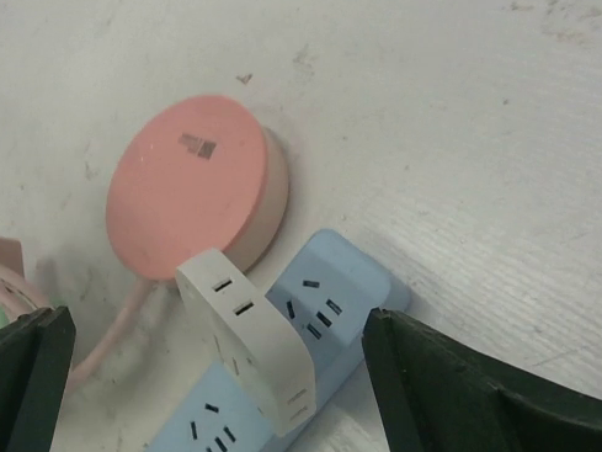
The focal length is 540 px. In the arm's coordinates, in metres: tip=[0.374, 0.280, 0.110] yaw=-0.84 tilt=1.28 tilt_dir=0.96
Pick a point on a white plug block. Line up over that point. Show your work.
White plug block: pixel (262, 350)
Spot straight below the gripper: (275, 335)
Gap right in the image ~ -0.003 m
Gap up in the image ~ -0.005 m
Image right, in the arm's axes = (cos(yaw), sin(yaw)) = (cos(-0.84), sin(-0.84)) = (0.667, -0.745)
Image up, in the arm's axes = (-sin(yaw), cos(yaw)) = (0.745, 0.667)
Move = gap right * image right + gap up * image up = -0.003 * (0.667, -0.745) + (-0.005) * (0.745, 0.667) = (-0.006, -0.001) m
New position = tip + move = (0.374, 0.280) + (-0.006, -0.001) = (0.368, 0.279) m
Length of the move = sqrt((-0.006)**2 + (-0.001)**2) = 0.006 m
Already lined up (within 0.02 m)? 0.006 < 0.02, so yes
